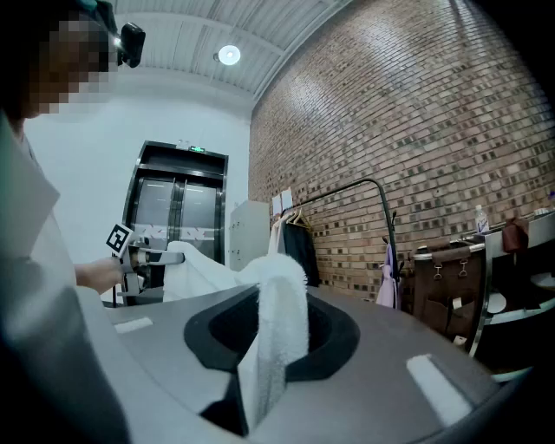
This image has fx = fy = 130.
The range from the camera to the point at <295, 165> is 1690 millimetres.
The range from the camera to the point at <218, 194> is 2847 millimetres.
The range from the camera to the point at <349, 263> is 994 millimetres.
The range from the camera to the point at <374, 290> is 791 millimetres.
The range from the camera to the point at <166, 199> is 2187 millimetres.
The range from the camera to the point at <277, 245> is 1058 millimetres.
